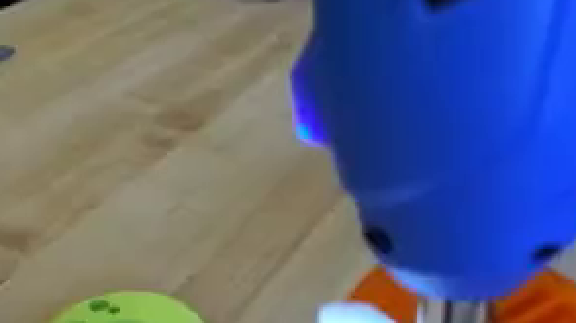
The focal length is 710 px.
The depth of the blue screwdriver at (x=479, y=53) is 8.6 cm.
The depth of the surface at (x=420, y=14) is 8.7 cm.
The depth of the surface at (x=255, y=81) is 66.4 cm.
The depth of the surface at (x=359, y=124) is 9.7 cm.
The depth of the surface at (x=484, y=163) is 9.2 cm.
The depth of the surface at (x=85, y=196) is 49.1 cm.
